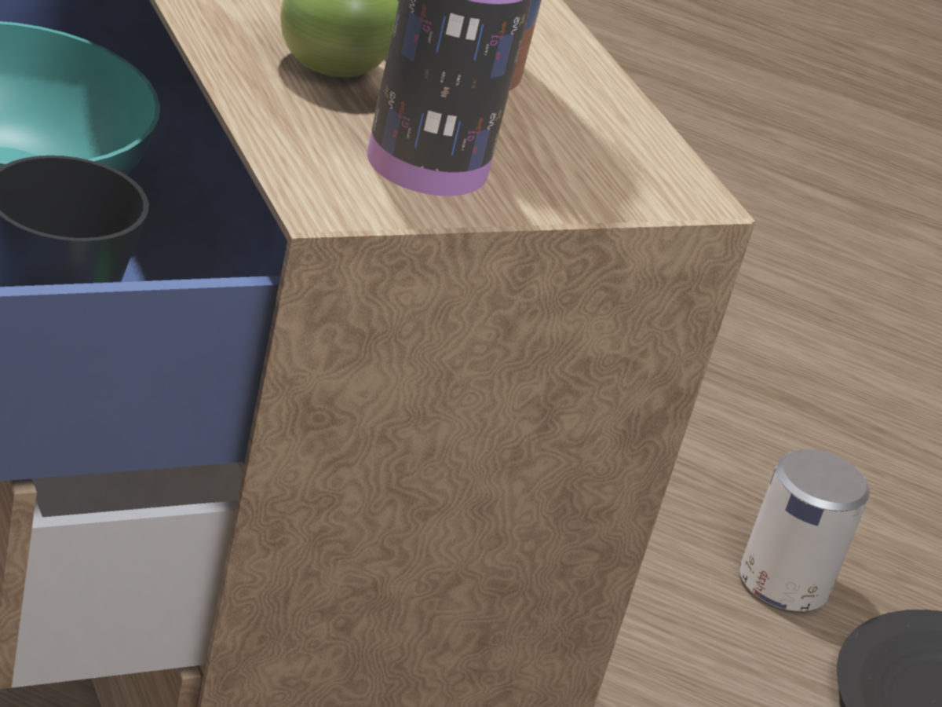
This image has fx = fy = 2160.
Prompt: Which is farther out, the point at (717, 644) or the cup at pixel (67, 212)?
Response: point at (717, 644)

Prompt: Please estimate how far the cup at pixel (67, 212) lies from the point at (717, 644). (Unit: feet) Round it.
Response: 2

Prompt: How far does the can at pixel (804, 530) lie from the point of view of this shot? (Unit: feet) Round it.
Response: 5

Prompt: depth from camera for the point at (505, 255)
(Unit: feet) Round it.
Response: 4

